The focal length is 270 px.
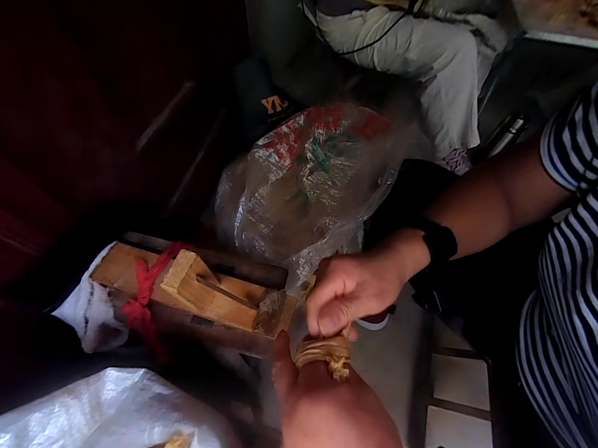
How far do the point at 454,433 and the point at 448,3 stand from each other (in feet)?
3.88

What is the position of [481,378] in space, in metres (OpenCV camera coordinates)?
(0.388, 0.330, 0.568)

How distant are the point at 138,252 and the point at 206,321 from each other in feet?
0.47

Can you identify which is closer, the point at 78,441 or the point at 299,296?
the point at 78,441

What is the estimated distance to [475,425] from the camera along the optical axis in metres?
0.56

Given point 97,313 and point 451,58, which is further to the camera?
point 451,58

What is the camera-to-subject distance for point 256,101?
0.85 m

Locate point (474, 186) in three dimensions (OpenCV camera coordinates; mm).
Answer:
(211, -45, 321)

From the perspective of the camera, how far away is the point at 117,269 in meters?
0.37

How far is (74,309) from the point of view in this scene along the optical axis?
35.6 centimetres

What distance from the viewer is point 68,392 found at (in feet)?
0.71

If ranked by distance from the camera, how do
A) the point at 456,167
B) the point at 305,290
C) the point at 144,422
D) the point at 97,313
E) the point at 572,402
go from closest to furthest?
the point at 144,422 < the point at 572,402 < the point at 97,313 < the point at 305,290 < the point at 456,167

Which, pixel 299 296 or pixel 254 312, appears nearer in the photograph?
pixel 254 312

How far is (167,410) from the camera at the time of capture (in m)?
0.21

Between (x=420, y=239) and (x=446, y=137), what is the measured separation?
29.08 inches

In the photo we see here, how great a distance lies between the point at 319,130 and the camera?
0.43 metres

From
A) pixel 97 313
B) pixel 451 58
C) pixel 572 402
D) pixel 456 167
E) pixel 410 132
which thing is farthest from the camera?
pixel 456 167

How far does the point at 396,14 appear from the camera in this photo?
763mm

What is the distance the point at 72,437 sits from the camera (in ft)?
0.69

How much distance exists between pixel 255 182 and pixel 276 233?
0.11 m

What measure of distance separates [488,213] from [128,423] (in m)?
0.41

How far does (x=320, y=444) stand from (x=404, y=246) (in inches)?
7.33

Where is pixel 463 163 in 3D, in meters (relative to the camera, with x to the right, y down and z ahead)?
(0.605, -0.224, 0.983)
